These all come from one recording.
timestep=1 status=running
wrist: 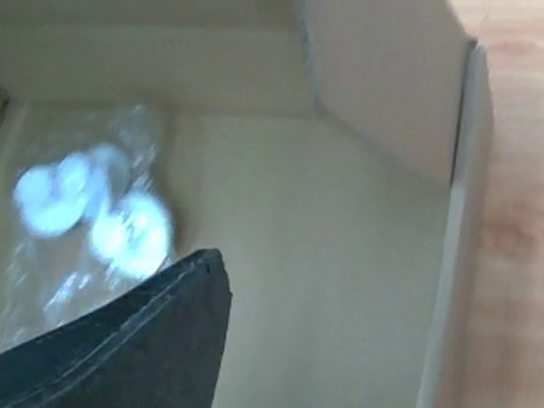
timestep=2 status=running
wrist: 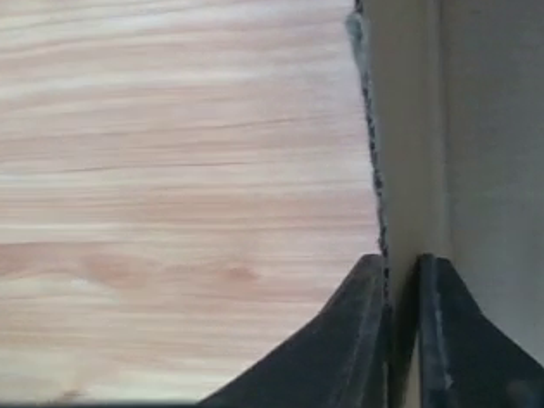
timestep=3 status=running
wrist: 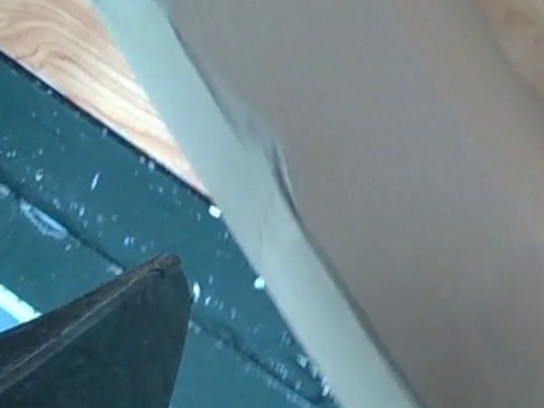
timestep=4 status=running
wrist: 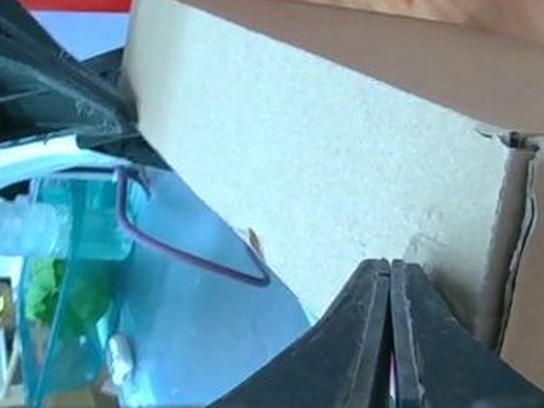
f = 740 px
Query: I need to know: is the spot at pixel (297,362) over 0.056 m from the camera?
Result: Yes
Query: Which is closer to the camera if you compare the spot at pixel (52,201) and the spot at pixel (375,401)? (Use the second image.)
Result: The spot at pixel (375,401)
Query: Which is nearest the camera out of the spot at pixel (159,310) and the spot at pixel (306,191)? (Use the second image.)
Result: The spot at pixel (306,191)
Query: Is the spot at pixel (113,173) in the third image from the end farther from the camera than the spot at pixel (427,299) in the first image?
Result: No
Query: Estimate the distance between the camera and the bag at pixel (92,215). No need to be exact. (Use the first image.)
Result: 0.36 m
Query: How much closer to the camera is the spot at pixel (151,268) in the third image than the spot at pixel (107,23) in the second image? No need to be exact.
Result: 0.06 m
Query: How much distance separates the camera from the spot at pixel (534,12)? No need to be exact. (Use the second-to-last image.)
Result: 0.32 m
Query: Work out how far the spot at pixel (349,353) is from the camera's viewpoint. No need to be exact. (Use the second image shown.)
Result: 0.09 m
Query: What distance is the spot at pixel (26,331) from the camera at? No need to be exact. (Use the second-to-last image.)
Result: 0.11 m
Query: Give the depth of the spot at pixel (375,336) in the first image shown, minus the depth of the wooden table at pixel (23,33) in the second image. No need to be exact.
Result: 0.08 m
